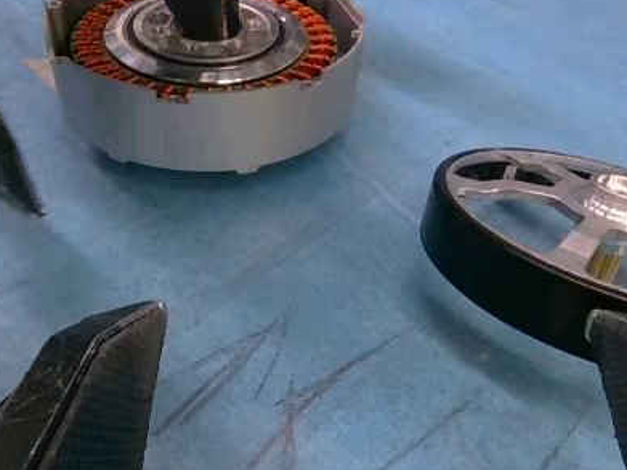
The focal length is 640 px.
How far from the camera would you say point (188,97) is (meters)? 0.161 meters
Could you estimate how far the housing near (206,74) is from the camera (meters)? 0.173 meters
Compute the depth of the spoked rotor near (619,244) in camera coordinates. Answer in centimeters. 13.8 centimeters
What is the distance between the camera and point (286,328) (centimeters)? 14.8 centimeters
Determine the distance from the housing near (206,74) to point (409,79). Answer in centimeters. 8.9 centimeters
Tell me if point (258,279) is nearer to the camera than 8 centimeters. no
